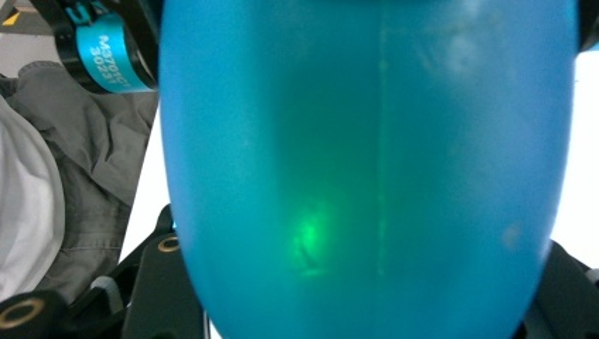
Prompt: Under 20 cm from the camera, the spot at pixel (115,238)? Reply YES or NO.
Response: NO.

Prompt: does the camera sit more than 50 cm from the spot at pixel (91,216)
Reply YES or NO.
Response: NO.

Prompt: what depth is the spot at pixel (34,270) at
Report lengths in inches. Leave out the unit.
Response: 11.3

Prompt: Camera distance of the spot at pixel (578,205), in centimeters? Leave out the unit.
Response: 24.6

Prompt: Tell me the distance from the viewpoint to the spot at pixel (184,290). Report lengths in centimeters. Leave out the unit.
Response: 6.3

